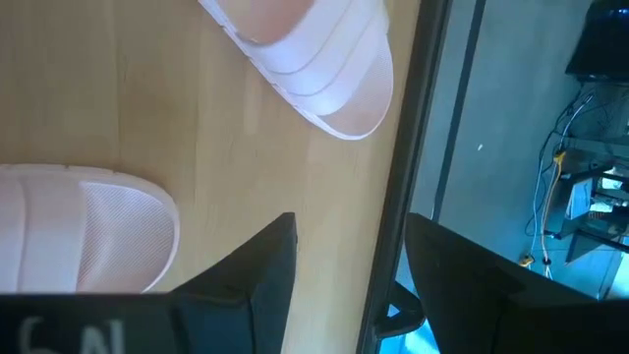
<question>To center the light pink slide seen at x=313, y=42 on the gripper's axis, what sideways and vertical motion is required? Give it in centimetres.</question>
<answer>left by 1.1 centimetres, up by 6.3 centimetres</answer>
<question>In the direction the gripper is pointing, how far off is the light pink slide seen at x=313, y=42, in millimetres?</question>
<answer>108 millimetres</answer>
